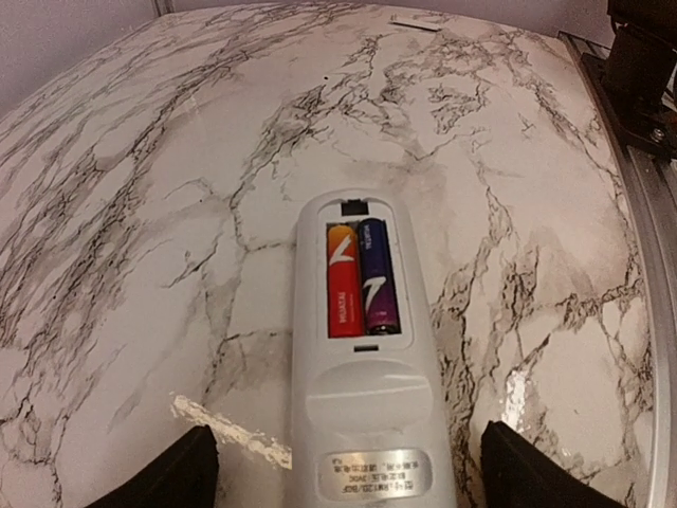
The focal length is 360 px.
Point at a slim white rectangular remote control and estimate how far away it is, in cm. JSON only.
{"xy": [370, 441], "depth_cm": 8.1}
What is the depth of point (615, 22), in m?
0.211
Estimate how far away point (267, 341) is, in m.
0.122
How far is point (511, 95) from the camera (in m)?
0.233
